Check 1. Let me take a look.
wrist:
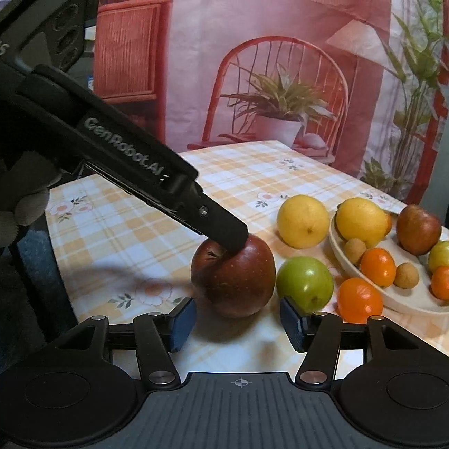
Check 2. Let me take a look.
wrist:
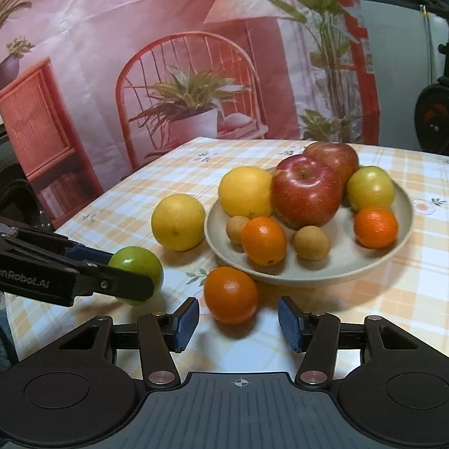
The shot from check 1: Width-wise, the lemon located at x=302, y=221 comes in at 54 millimetres.
